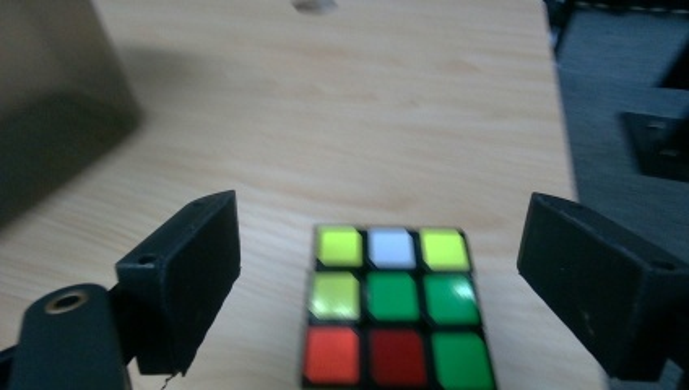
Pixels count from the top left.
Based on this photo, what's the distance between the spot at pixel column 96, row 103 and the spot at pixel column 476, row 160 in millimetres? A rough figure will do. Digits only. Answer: 284
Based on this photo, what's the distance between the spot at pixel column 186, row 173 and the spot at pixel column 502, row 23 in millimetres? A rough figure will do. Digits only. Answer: 337
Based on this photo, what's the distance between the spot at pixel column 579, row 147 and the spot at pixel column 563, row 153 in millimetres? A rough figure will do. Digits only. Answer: 1105
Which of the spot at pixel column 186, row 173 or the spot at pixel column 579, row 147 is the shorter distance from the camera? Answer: spot at pixel column 186, row 173
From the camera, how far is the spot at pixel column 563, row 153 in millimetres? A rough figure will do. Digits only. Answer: 234
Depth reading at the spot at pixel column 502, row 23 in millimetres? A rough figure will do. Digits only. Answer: 359
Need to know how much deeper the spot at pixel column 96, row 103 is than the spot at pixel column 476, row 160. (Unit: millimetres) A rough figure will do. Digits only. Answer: 37
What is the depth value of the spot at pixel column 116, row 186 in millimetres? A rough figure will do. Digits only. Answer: 225
